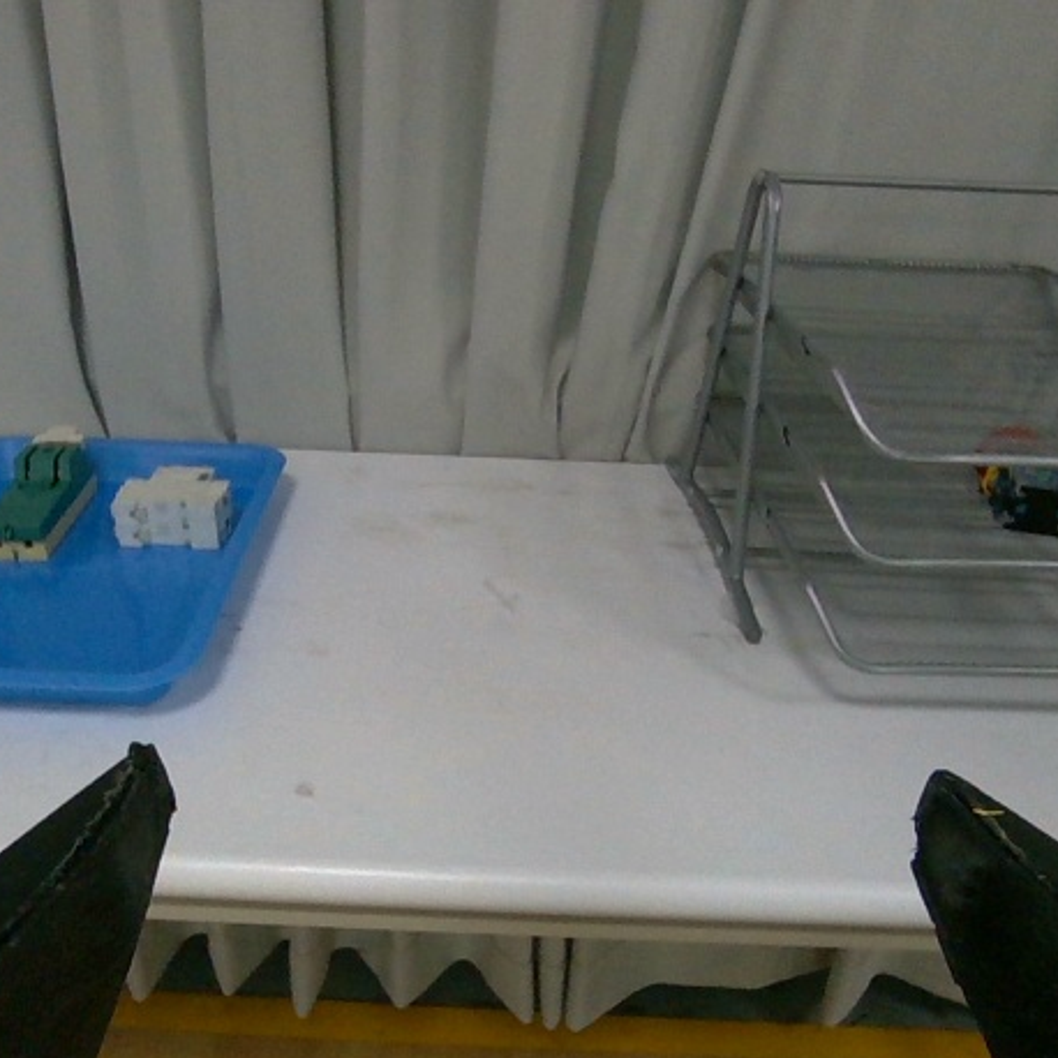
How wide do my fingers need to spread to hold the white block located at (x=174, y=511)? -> 8.3 cm
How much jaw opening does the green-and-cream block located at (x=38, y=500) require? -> 5.2 cm
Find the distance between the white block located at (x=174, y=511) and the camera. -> 64.4 cm
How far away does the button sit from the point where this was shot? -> 67.1 cm
